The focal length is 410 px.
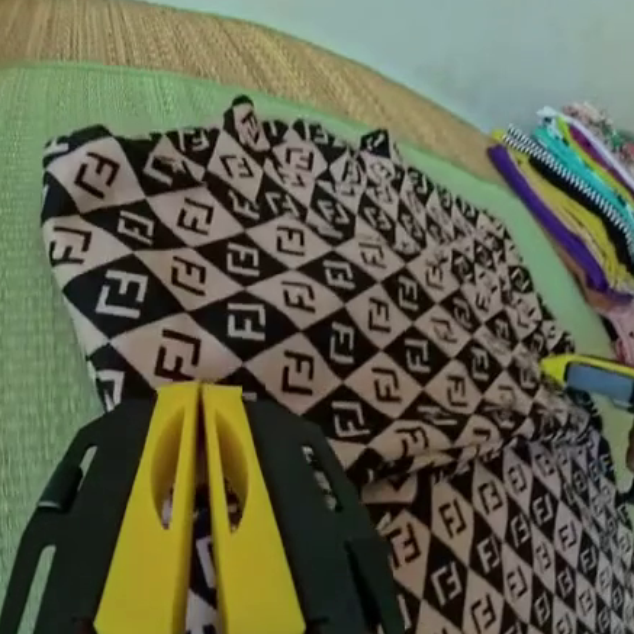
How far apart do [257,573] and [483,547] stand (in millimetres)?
275

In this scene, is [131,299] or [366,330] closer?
[131,299]

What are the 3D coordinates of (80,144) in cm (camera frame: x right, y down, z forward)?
(-14.9, -12.5, 23.7)

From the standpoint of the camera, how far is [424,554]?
233mm

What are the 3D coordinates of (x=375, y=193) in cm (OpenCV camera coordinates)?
(6.6, -13.3, 44.6)

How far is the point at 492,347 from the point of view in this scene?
0.385 metres

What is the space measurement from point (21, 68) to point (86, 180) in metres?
0.261

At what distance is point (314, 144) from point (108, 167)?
234mm

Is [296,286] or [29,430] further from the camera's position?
[296,286]

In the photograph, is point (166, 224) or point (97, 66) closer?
point (166, 224)

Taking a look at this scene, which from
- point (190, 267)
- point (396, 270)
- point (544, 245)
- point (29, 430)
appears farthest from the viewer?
point (544, 245)

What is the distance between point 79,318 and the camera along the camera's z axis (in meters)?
0.182

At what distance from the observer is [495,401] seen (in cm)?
34.4

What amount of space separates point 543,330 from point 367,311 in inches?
11.96

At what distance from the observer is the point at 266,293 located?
26.7 centimetres

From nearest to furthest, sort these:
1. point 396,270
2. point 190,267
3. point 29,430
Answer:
1. point 29,430
2. point 190,267
3. point 396,270

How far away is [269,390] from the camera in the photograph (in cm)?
22.6

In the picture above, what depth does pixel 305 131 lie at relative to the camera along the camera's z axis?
1.418 feet

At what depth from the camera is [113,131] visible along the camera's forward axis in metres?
0.331

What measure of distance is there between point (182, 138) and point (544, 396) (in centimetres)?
41.4

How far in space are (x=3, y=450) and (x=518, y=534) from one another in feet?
1.246

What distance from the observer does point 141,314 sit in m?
0.200

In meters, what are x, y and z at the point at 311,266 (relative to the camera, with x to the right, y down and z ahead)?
(-0.003, -0.037, 0.306)
